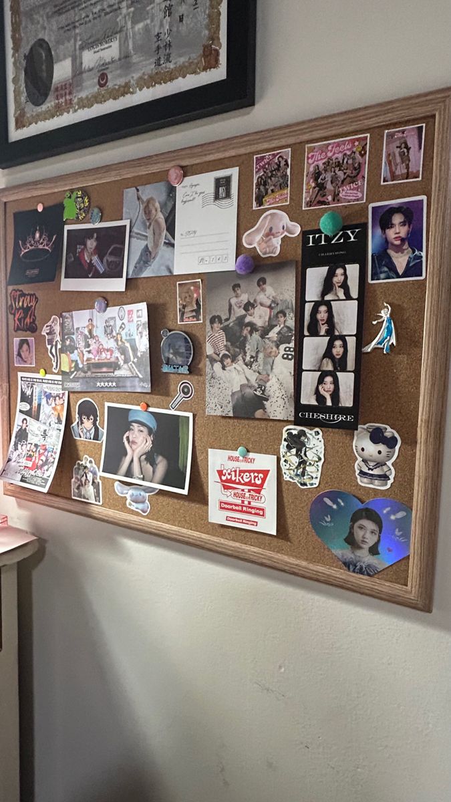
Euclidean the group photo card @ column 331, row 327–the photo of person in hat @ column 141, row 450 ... 0.284 metres
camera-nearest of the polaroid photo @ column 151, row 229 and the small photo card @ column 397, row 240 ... The small photo card
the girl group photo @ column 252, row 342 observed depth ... 0.692 metres
